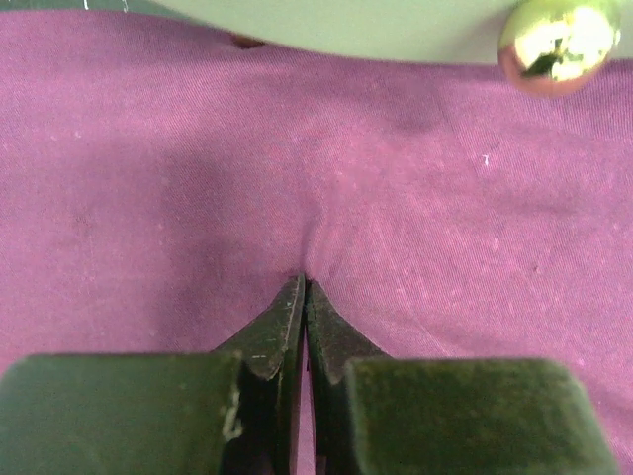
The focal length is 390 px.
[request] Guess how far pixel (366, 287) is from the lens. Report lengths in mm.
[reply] It's roughly 142 millimetres from the lens.
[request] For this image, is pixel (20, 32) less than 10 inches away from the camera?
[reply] Yes.
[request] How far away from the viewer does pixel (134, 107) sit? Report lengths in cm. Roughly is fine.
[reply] 14 centimetres from the camera.
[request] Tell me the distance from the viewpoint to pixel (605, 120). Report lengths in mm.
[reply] Close to 133 millimetres.
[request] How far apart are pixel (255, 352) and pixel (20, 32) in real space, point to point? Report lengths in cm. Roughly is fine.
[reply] It comes to 15 centimetres.
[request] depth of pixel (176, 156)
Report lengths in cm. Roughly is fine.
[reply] Depth: 14 centimetres.
